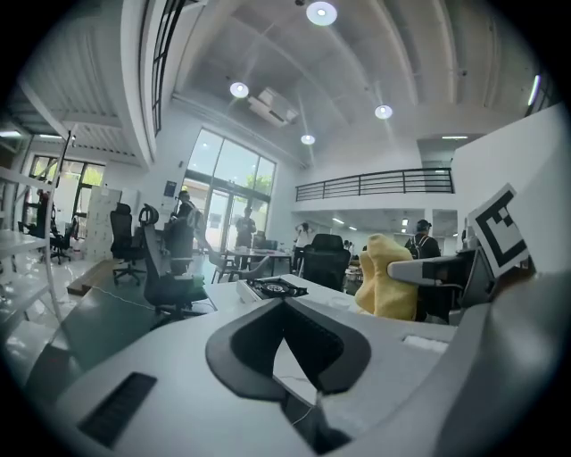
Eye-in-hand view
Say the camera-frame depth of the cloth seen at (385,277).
0.17 m.
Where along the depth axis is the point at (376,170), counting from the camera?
3.88 m.
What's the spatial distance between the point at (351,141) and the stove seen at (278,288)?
6.13 m.
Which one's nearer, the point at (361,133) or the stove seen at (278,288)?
The stove seen at (278,288).
